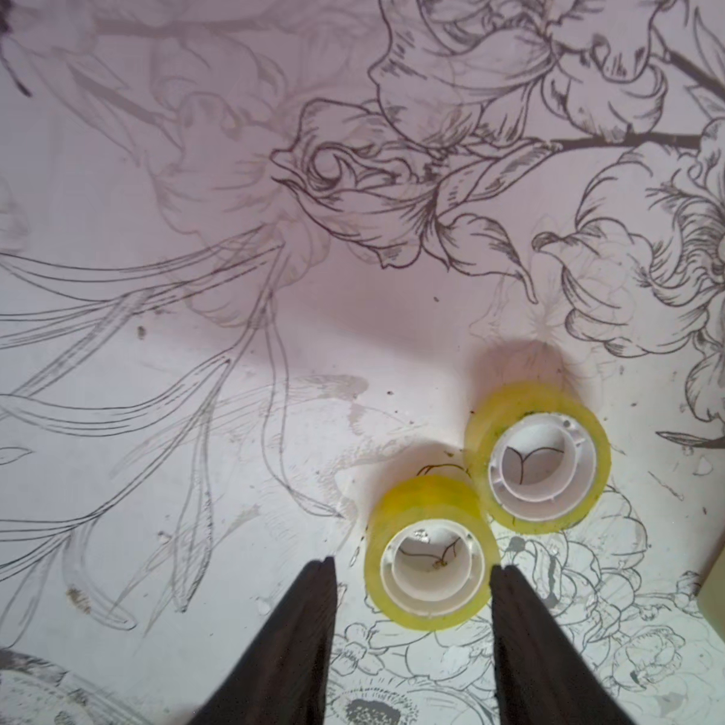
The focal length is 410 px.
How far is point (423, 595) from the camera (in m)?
0.145
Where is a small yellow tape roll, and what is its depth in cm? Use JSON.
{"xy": [431, 554], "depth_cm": 15.6}
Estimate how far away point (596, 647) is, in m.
0.169
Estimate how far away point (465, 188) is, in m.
0.130
